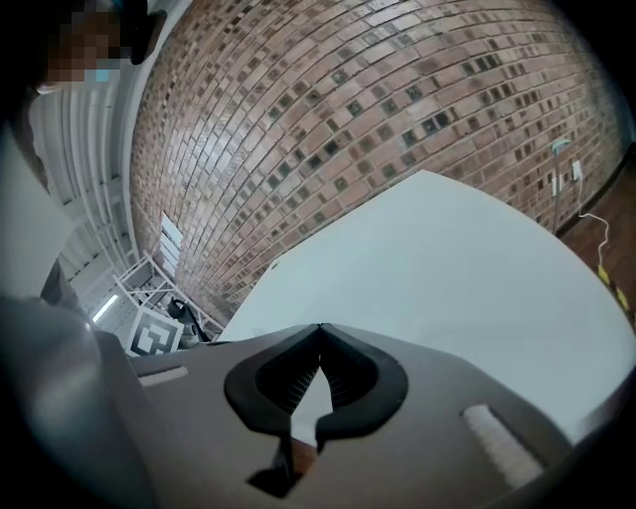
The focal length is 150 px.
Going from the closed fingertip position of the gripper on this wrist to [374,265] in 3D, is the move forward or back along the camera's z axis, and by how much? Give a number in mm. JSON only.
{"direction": "forward", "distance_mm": 139}

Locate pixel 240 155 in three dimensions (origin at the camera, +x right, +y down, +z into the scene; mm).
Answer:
(-335, -406, 529)

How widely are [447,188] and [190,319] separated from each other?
167.6 centimetres

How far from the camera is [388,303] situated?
0.568 ft

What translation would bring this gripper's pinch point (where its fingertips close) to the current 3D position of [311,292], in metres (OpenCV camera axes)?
(-0.012, 0.036, 0.211)

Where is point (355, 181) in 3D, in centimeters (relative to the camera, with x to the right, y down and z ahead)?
(12.5, -25.0, 50.0)

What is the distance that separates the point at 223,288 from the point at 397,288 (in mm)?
1448

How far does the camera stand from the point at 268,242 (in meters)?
0.76

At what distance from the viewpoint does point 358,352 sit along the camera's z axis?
0.07 m

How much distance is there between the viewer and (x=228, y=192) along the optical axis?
0.64 meters

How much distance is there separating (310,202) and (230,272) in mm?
851

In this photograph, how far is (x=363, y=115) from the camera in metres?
0.37

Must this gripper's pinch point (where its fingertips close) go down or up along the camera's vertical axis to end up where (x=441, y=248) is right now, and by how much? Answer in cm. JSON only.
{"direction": "up", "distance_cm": 5.8}

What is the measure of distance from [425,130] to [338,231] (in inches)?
17.60

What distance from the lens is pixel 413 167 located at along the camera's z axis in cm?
42.0

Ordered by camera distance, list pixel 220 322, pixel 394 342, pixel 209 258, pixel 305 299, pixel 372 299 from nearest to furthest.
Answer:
pixel 394 342
pixel 372 299
pixel 305 299
pixel 209 258
pixel 220 322

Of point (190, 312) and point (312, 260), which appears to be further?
point (190, 312)

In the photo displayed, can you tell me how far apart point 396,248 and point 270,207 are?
1.859 feet

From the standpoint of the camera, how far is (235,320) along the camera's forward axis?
0.49 metres

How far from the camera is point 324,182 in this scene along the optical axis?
20.78 inches

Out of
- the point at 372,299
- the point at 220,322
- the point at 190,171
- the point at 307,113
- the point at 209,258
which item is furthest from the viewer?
the point at 220,322

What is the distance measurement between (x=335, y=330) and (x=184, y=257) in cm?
165.6

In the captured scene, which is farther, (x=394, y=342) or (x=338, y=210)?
(x=338, y=210)

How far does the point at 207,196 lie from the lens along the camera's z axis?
2.247ft

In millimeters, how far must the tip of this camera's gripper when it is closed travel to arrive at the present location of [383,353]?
58

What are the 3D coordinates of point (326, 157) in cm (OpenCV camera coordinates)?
(2.2, -32.9, 47.6)

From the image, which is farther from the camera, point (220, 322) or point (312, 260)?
point (220, 322)
